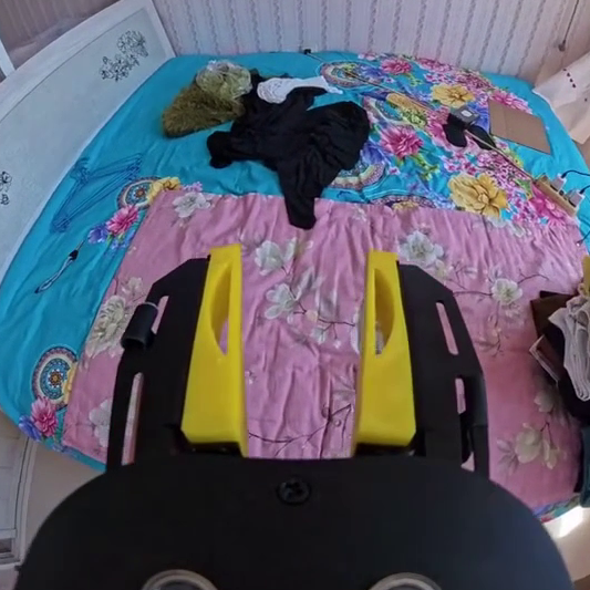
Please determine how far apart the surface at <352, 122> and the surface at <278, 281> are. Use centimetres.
68.7
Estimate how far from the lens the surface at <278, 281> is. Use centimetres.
84.0
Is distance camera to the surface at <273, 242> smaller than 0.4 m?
no
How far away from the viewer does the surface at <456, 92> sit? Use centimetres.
119.0
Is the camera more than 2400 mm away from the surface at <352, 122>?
no
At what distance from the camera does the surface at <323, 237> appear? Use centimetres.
87.2
